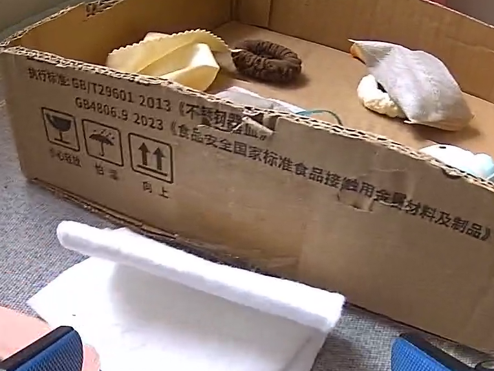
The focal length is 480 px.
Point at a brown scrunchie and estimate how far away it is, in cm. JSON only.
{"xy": [266, 60], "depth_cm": 29.5}
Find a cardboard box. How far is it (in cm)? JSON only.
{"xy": [320, 225], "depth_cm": 17.2}
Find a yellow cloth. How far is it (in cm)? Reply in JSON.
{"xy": [171, 57], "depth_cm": 25.9}
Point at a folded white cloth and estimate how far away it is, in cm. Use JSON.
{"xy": [204, 329], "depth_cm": 17.8}
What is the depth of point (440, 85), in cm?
26.6
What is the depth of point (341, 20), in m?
0.353
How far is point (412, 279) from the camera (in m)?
0.169
